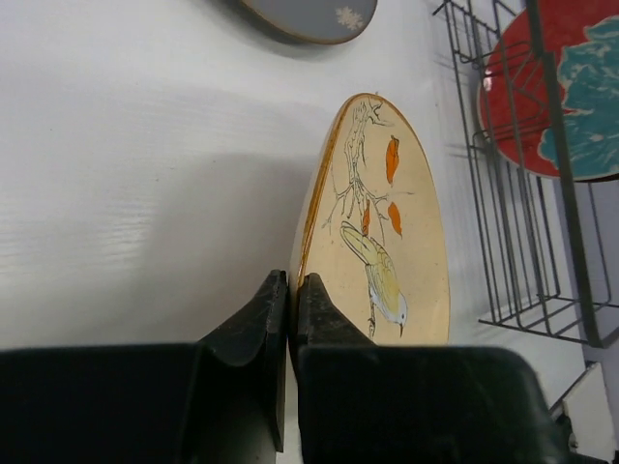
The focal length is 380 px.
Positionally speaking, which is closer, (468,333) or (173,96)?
(173,96)

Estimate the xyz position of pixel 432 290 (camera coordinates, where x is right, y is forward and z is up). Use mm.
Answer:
(86, 270, -38)

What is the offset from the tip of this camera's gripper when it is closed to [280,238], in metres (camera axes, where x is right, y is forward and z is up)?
(-0.016, 0.103, 0.016)

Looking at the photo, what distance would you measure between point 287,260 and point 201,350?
0.702 ft

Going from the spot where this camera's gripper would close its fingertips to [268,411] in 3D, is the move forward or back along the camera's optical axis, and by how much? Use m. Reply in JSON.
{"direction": "back", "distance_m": 0.067}

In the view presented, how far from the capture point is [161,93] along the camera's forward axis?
0.697 ft

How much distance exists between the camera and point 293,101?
0.28m

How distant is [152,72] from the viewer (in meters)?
0.21

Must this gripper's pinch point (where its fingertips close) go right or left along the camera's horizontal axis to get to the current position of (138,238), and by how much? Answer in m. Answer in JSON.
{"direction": "left", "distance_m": 0.084}

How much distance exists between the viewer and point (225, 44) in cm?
24.5

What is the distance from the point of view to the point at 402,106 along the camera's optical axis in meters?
0.37

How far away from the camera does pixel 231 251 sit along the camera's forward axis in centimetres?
22.8

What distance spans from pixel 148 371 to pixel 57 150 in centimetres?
18.6

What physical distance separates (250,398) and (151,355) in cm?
3.3

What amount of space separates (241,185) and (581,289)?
28.8 centimetres

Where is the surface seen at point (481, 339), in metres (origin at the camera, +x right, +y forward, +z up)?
(0.184, 0.410, -0.111)

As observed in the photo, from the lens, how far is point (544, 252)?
560 millimetres

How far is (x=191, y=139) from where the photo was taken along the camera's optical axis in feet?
0.72

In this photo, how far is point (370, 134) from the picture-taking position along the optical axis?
0.21 metres

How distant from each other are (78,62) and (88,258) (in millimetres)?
98

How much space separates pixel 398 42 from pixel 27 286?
374mm

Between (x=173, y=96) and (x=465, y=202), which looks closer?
(x=173, y=96)

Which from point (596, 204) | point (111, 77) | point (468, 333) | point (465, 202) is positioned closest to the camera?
point (111, 77)

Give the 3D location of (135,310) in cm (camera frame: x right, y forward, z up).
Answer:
(-8.9, 18.9, -3.7)

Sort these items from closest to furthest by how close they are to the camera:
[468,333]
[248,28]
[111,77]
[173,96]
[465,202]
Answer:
[111,77], [173,96], [248,28], [468,333], [465,202]

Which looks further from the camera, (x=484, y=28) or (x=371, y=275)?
(x=484, y=28)

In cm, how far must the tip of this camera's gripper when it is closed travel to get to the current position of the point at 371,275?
7.5
